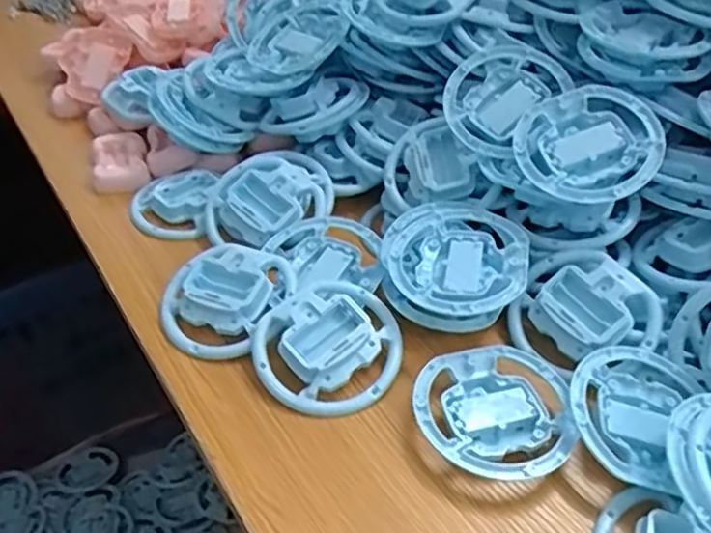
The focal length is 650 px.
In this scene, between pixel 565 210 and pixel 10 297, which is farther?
pixel 10 297

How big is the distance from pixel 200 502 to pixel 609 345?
82.9cm

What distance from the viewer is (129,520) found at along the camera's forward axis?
3.375ft

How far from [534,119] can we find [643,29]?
135mm

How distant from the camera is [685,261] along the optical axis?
0.473m

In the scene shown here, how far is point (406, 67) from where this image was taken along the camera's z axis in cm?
61.8

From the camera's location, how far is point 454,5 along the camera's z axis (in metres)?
0.567

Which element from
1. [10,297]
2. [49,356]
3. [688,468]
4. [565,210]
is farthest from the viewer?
[49,356]

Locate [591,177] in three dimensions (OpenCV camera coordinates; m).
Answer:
(0.176, -0.067, 0.480)

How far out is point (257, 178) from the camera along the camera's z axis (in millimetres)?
556

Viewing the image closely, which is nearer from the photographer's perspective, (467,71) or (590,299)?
(590,299)

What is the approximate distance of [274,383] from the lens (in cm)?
44.3

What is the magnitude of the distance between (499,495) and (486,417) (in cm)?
5.0

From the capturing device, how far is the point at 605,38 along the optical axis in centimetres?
51.7

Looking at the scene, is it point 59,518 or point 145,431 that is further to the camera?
point 145,431

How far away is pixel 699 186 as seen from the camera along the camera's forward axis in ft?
1.589

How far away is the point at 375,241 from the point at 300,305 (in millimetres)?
96

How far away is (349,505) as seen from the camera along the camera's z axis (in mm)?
391

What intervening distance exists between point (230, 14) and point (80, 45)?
0.187m

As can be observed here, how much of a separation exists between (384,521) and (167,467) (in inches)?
32.61

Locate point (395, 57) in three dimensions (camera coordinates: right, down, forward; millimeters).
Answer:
(38, -197, 608)

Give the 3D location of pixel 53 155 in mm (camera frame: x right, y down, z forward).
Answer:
(-319, -117, 683)

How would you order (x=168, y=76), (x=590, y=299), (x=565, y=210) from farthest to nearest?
(x=168, y=76), (x=565, y=210), (x=590, y=299)
